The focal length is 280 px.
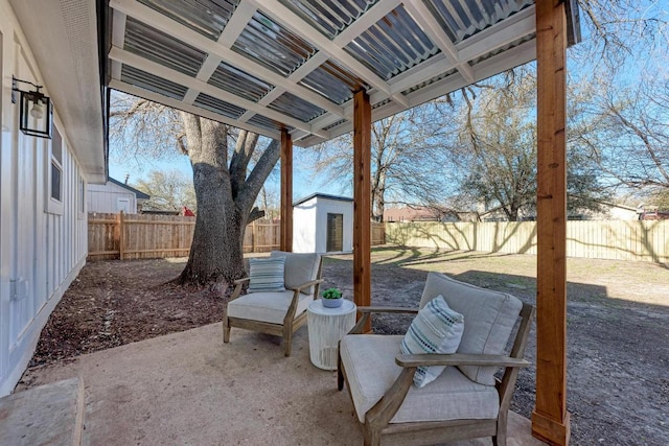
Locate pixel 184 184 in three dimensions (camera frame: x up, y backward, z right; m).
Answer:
(2.93, -21.42, -11.36)

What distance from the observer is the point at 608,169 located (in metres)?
9.01

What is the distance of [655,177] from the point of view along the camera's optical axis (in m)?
7.95

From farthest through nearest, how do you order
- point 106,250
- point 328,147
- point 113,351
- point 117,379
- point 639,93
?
1. point 328,147
2. point 106,250
3. point 639,93
4. point 113,351
5. point 117,379

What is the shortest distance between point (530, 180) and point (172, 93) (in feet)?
47.6

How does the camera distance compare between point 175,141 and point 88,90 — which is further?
point 175,141

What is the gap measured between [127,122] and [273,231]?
626 centimetres

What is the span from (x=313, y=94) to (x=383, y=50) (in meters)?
0.95

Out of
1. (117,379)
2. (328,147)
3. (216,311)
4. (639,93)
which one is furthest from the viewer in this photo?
(328,147)

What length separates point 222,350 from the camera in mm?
2785

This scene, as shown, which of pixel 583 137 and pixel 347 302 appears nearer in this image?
pixel 347 302

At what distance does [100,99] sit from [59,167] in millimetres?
1563

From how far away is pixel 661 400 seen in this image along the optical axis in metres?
2.15

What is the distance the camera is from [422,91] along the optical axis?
2969 millimetres

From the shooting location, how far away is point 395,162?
15.1 meters

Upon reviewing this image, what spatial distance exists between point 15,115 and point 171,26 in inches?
55.1

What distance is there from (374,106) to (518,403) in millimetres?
3166

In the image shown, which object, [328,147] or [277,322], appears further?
[328,147]

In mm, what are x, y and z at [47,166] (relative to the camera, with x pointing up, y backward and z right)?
(639, -3203, -3249)

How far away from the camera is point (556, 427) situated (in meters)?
1.62

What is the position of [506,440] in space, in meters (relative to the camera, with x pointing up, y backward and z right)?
(-1.23, -1.60, 0.97)

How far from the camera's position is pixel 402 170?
15.1 meters

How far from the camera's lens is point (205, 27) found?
7.07 feet
